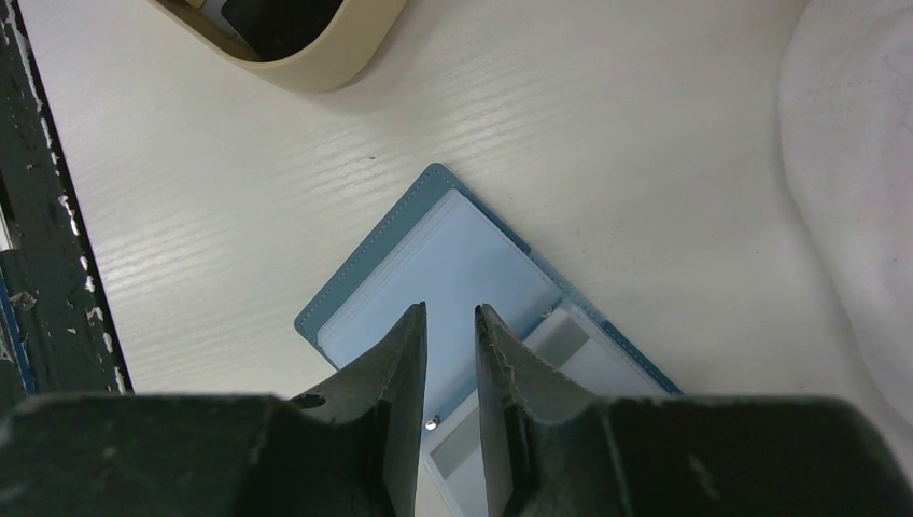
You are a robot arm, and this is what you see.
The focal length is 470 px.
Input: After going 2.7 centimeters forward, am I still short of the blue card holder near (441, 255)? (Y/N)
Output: Y
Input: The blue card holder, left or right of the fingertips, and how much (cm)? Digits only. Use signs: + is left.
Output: 0.4
